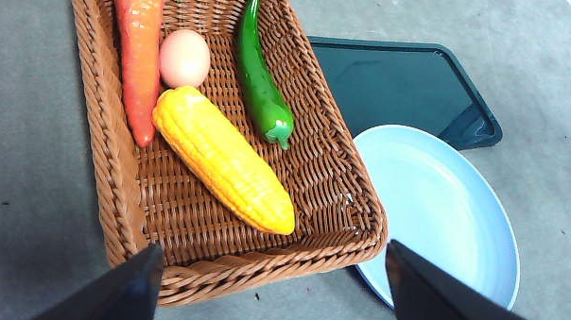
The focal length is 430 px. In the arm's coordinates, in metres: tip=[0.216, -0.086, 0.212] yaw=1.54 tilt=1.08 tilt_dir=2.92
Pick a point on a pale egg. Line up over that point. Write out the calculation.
Pale egg: at (184, 57)
Going straight down, the gripper lands: below the image
Error right in the image ≈ -0.033 m
Error up in the image ≈ 0.230 m
Image right, in the arm's axes = (cos(yaw), sin(yaw)) = (cos(1.54), sin(1.54)) = (0.031, 1.000)
Image up, in the arm's axes = (-sin(yaw), cos(yaw)) = (-1.000, 0.031)
Move = error right * image right + error up * image up = -0.033 * (0.031, 1.000) + 0.230 * (-1.000, 0.031) = (-0.231, -0.026) m
New position = tip + move = (0.216, -0.086) + (-0.231, -0.026) = (-0.015, -0.112) m
Length of the move = sqrt((-0.231)^2 + (-0.026)^2) = 0.232 m
Lined up to begin with (within 0.02 m)? 0.232 >= 0.02, so no
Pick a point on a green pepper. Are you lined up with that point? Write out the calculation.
Green pepper: at (262, 83)
Going straight down, the gripper lands: below the image
Error right in the image ≈ 0.038 m
Error up in the image ≈ 0.237 m
Image right, in the arm's axes = (cos(yaw), sin(yaw)) = (cos(1.54), sin(1.54)) = (0.031, 1.000)
Image up, in the arm's axes = (-sin(yaw), cos(yaw)) = (-1.000, 0.031)
Move = error right * image right + error up * image up = 0.038 * (0.031, 1.000) + 0.237 * (-1.000, 0.031) = (-0.236, 0.045) m
New position = tip + move = (0.216, -0.086) + (-0.236, 0.045) = (-0.020, -0.041) m
Length of the move = sqrt((-0.236)^2 + 0.045^2) = 0.240 m
Lined up (within 0.02 m)? 0.240 >= 0.02, so no
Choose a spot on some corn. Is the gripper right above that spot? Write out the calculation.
Corn: at (222, 159)
Going straight down, the gripper lands: below the image
Error right in the image ≈ 0.007 m
Error up in the image ≈ 0.134 m
Image right, in the arm's axes = (cos(yaw), sin(yaw)) = (cos(1.54), sin(1.54)) = (0.031, 1.000)
Image up, in the arm's axes = (-sin(yaw), cos(yaw)) = (-1.000, 0.031)
Move = error right * image right + error up * image up = 0.007 * (0.031, 1.000) + 0.134 * (-1.000, 0.031) = (-0.134, 0.011) m
New position = tip + move = (0.216, -0.086) + (-0.134, 0.011) = (0.082, -0.075) m
Length of the move = sqrt((-0.134)^2 + 0.011^2) = 0.134 m
Lined up (within 0.02 m)? 0.134 >= 0.02, so no
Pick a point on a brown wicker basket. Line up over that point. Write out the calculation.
Brown wicker basket: at (116, 169)
Going straight down, the gripper lands: below the image
Error right in the image ≈ -0.058 m
Error up in the image ≈ 0.101 m
Image right, in the arm's axes = (cos(yaw), sin(yaw)) = (cos(1.54), sin(1.54)) = (0.031, 1.000)
Image up, in the arm's axes = (-sin(yaw), cos(yaw)) = (-1.000, 0.031)
Move = error right * image right + error up * image up = -0.058 * (0.031, 1.000) + 0.101 * (-1.000, 0.031) = (-0.103, -0.055) m
New position = tip + move = (0.216, -0.086) + (-0.103, -0.055) = (0.113, -0.141) m
Length of the move = sqrt((-0.103)^2 + (-0.055)^2) = 0.117 m
Lined up to begin with (within 0.02 m)? 0.117 >= 0.02, so no
